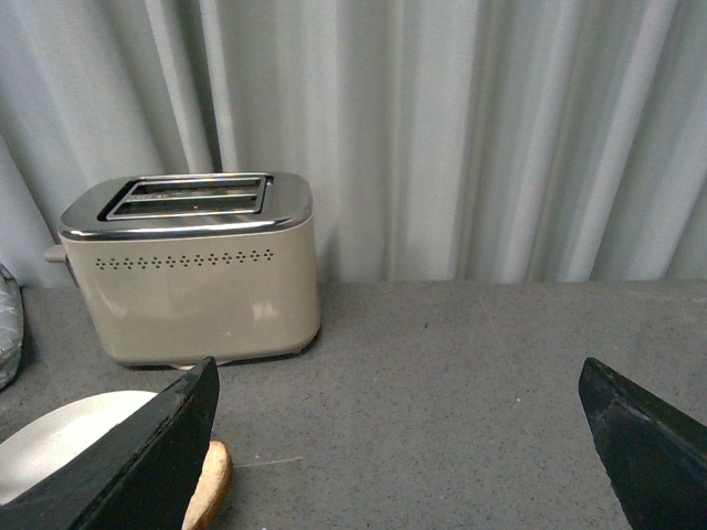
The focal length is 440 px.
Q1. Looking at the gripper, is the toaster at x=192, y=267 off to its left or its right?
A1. It's left for the toaster at x=192, y=267.

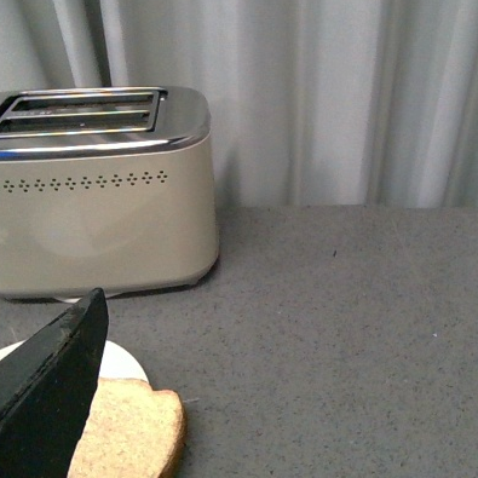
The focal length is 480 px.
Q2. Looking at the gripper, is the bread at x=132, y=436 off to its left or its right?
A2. It's left for the bread at x=132, y=436.

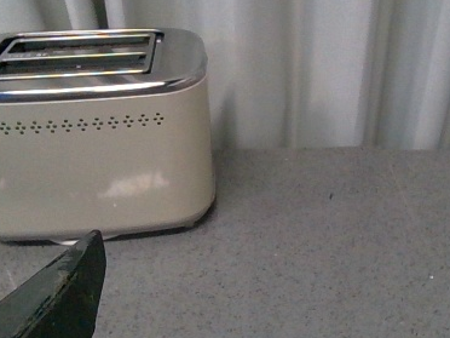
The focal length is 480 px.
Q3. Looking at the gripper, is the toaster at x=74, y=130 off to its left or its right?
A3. It's left for the toaster at x=74, y=130.

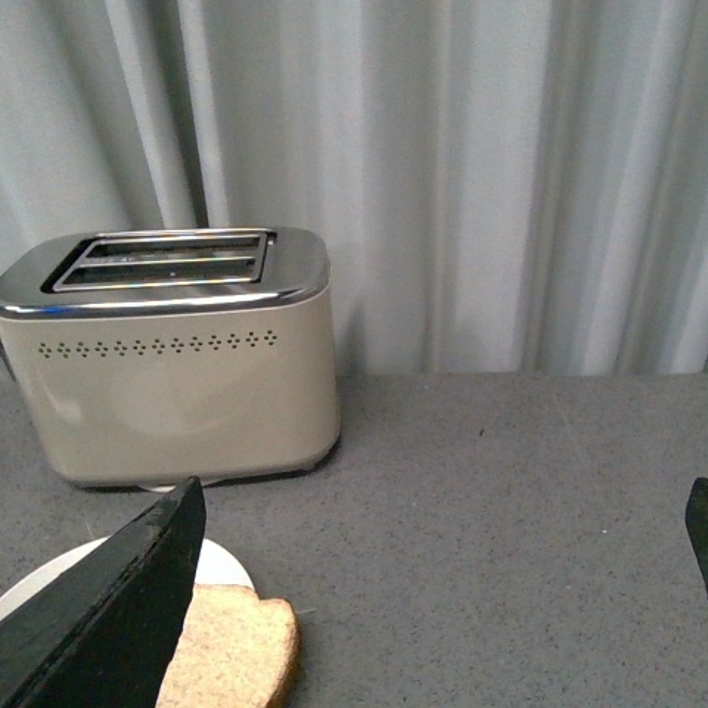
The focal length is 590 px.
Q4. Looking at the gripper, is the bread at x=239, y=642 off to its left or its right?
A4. It's left for the bread at x=239, y=642.

